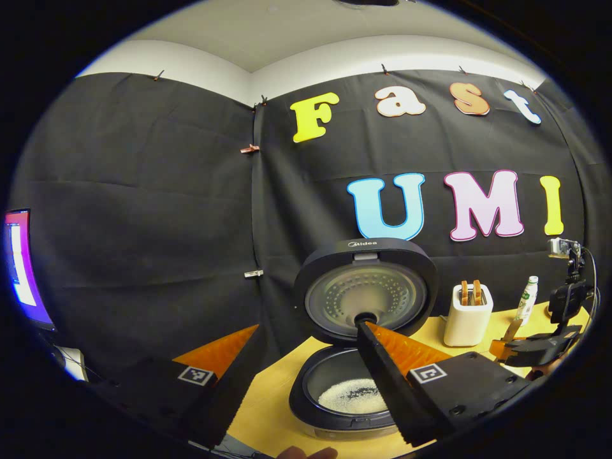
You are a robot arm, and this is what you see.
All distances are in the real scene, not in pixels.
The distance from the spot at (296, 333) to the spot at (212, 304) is 480 millimeters.
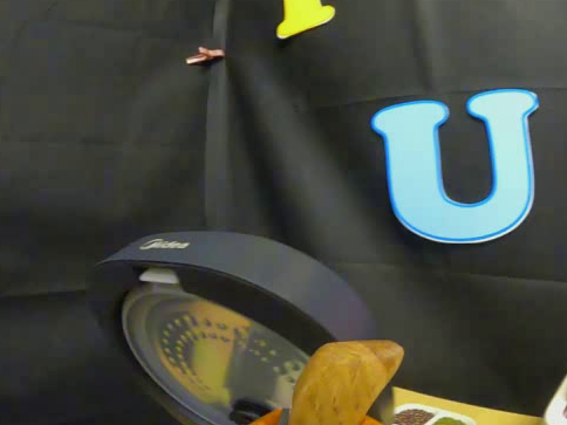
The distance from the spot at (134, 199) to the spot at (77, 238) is 187 millimeters.
